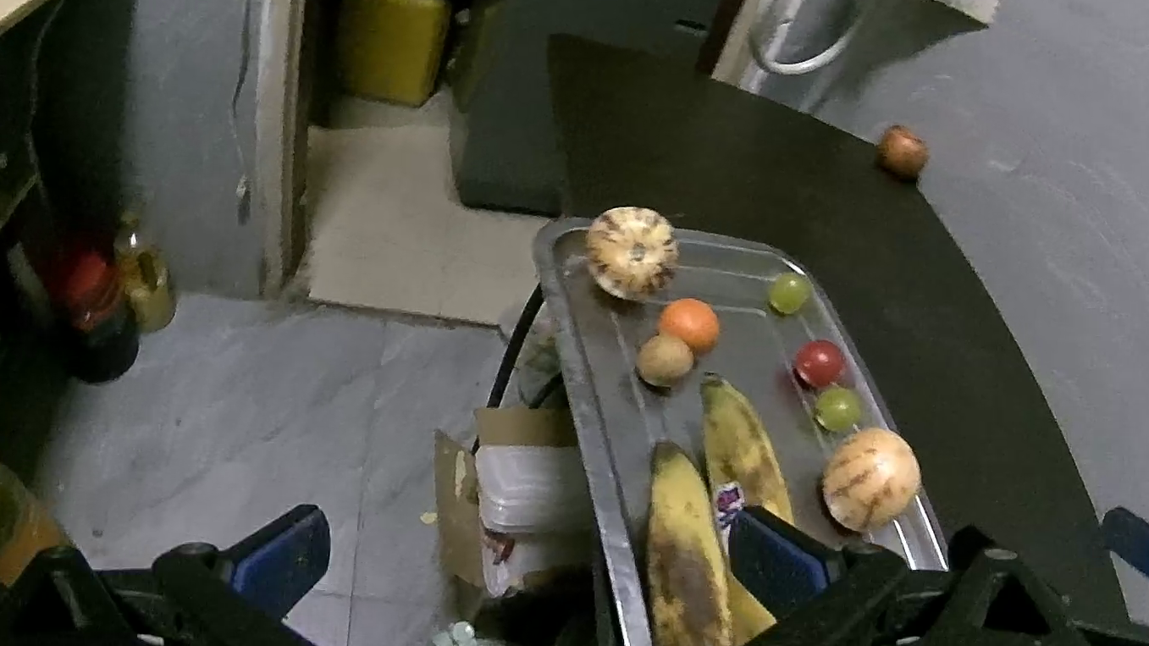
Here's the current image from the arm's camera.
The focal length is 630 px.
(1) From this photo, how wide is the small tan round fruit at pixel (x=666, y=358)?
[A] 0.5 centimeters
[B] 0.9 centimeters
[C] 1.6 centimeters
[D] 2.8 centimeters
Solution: D
